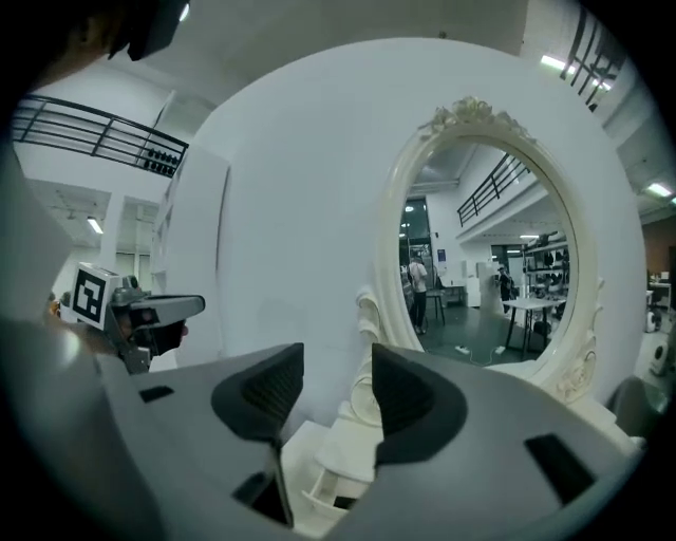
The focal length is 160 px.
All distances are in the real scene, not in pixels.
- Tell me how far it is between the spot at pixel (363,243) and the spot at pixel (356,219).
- Approximately 68 mm.
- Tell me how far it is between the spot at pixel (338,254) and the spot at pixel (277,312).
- Approximately 288 mm.
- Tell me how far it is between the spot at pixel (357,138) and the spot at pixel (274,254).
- Approximately 455 mm.
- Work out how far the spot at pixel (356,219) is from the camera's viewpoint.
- Approximately 399 mm.
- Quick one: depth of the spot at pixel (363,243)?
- Approximately 390 mm.
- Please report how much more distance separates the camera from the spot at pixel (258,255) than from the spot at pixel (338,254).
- Approximately 139 mm.
